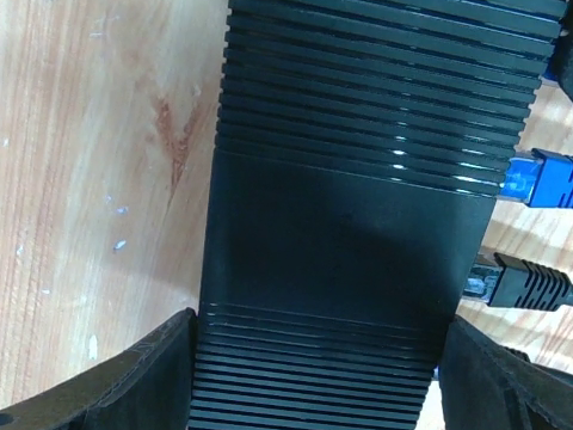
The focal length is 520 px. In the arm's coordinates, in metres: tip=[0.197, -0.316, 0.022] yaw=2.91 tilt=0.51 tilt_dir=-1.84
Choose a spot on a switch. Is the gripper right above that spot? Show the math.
Switch: at (346, 209)
Going straight down, the gripper lands at: (319, 321)
Gap right in the image ≈ 0.005 m
Gap up in the image ≈ 0.038 m
Image right, in the arm's axes = (cos(yaw), sin(yaw)) = (cos(2.91), sin(2.91)) = (-0.973, 0.230)
Image up, in the arm's axes = (-sin(yaw), cos(yaw)) = (-0.230, -0.973)
Move = gap right · image right + gap up · image up = 0.005 · (-0.973, 0.230) + 0.038 · (-0.230, -0.973) = (-0.014, -0.036) m
Target = tip + move = (0.197, -0.316) + (-0.014, -0.036) = (0.183, -0.352) m
Length of the move = √((-0.014)² + (-0.036)²) = 0.039 m
Lined up (within 0.02 m)? 0.039 ≥ 0.02, so no
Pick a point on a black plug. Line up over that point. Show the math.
Black plug: at (519, 287)
Going straight down, the gripper lands at: (319, 321)
Gap right in the image ≈ 0.054 m
Gap up in the image ≈ 0.014 m
Image right, in the arm's axes = (cos(yaw), sin(yaw)) = (cos(2.91), sin(2.91)) = (-0.973, 0.230)
Image up, in the arm's axes = (-sin(yaw), cos(yaw)) = (-0.230, -0.973)
Move = gap right · image right + gap up · image up = 0.054 · (-0.973, 0.230) + 0.014 · (-0.230, -0.973) = (-0.056, -0.001) m
Target = tip + move = (0.197, -0.316) + (-0.056, -0.001) = (0.141, -0.317) m
Length of the move = √((-0.056)² + (-0.001)²) = 0.056 m
Lined up already (within 0.02 m)? 0.056 ≥ 0.02, so no
